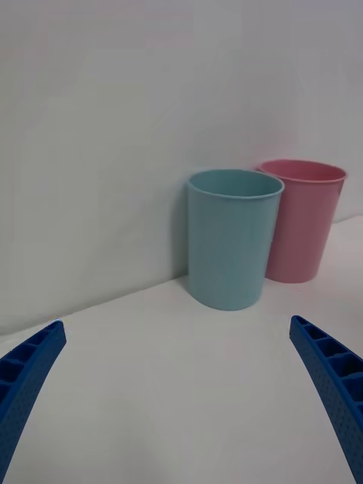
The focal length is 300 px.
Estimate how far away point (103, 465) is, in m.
0.324
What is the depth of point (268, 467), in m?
0.318
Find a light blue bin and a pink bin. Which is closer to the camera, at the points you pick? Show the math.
Light blue bin: pixel (231, 228), depth ~ 46.9 cm
Pink bin: pixel (309, 200), depth ~ 53.5 cm
Comparison: 46.9 < 53.5
Closer to the camera: light blue bin
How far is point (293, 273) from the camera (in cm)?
61.2
